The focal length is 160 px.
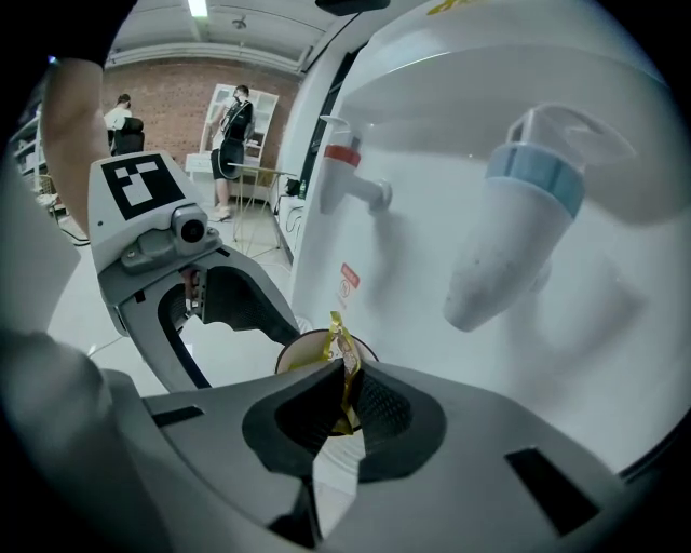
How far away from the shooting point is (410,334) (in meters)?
0.11

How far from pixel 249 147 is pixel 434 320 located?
350.4cm

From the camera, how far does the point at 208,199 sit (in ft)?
6.43

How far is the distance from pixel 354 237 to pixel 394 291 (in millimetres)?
72

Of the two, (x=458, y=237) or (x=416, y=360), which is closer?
(x=458, y=237)

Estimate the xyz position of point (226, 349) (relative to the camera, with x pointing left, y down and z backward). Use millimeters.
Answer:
(632, 368, -683)

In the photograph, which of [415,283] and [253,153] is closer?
[415,283]

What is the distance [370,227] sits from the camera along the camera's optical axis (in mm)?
145

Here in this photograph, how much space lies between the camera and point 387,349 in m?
0.13

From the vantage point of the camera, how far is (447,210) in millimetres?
89

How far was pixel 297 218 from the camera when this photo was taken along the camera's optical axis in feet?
3.97

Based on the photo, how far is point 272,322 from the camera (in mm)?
135

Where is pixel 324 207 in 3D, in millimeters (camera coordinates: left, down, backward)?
(18, -52, -116)

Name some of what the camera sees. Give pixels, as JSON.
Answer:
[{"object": "yellow sachet", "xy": [344, 348]}]

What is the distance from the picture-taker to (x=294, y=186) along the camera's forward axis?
6.607ft

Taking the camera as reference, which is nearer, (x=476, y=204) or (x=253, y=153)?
(x=476, y=204)

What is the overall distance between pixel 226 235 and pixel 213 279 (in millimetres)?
1823

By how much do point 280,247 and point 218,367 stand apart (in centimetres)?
117.1
